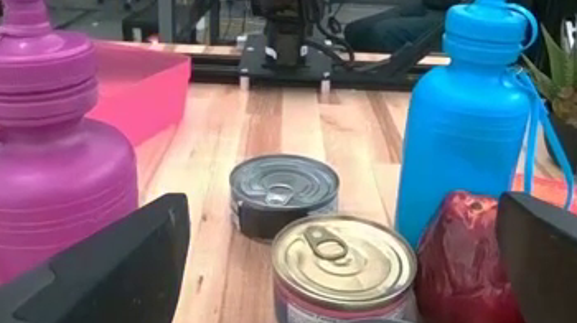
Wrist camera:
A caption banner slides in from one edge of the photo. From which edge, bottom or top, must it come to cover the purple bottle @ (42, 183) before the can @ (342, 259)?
top
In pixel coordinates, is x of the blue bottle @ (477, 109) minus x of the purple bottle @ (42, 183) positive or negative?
positive
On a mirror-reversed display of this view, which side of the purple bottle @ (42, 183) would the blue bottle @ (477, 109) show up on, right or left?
left
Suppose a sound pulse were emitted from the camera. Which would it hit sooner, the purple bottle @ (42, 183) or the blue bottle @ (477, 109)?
the purple bottle
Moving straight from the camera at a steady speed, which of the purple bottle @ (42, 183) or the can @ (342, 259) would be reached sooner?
the purple bottle
